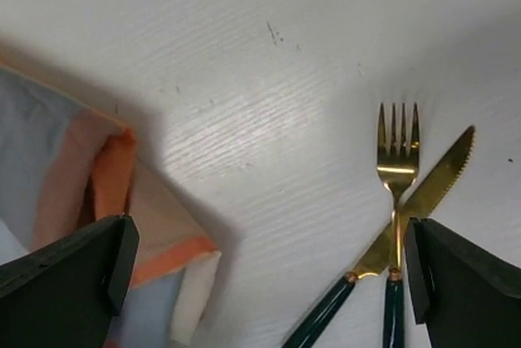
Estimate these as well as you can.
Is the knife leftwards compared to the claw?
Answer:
no
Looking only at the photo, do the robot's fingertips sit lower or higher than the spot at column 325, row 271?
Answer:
The robot's fingertips are higher in the photo.
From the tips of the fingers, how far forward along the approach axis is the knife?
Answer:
About 10.0 cm along the axis.
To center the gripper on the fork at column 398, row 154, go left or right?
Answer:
The answer is right.
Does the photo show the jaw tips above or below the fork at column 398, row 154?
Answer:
In the photo, the jaw tips are below the fork at column 398, row 154.
